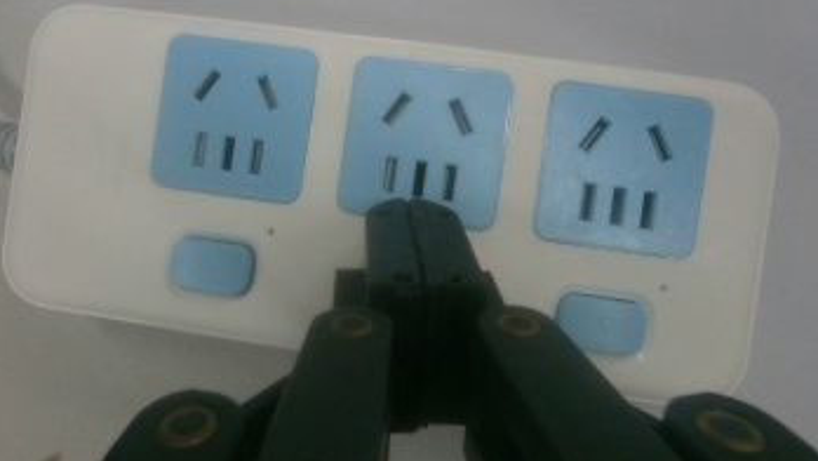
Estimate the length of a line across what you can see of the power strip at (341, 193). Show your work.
Real span ≈ 16.2 cm
Edges: (19, 150), (760, 251)
Span in pixels = √((760 − 19)² + (251 − 150)²) = 748 px
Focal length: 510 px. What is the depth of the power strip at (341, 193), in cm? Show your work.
Distance from the camera = focal length × real span ÷ span in pixels = 510 × 16.2 ÷ 748 = 11.0 cm
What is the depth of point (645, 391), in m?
0.107
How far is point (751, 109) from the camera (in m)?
0.107
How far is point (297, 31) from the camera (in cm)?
11.2
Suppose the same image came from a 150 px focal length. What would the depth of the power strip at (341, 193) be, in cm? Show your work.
Distance from the camera = focal length × real span ÷ span in pixels = 150 × 16.2 ÷ 748 = 3.2 cm
